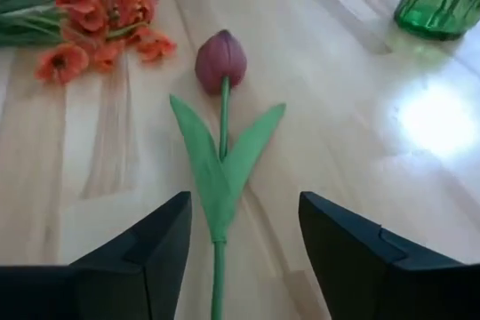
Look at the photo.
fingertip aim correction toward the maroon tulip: left 13 millimeters; up 47 millimeters
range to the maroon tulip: 191 millimeters
